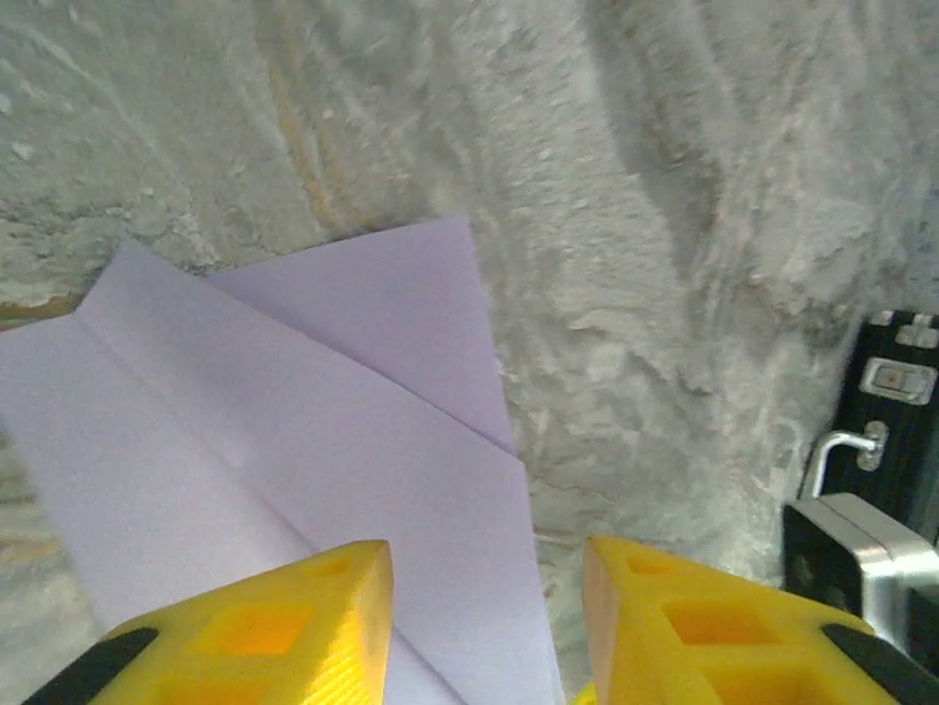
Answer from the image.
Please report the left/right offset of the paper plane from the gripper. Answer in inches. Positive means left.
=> +1.7
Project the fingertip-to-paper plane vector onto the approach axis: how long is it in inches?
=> 1.6
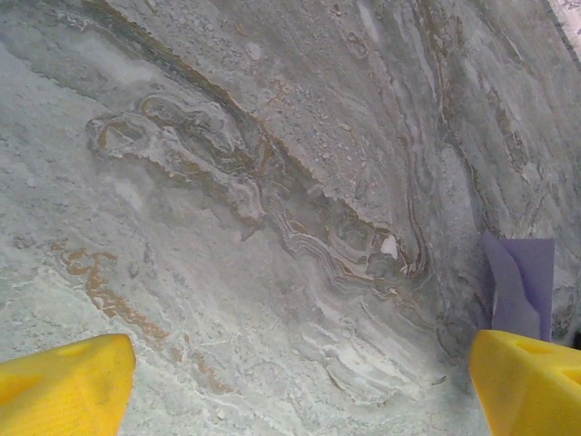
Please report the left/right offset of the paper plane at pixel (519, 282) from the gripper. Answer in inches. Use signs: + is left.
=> -9.0
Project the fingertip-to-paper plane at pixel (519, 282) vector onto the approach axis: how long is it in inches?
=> 9.2
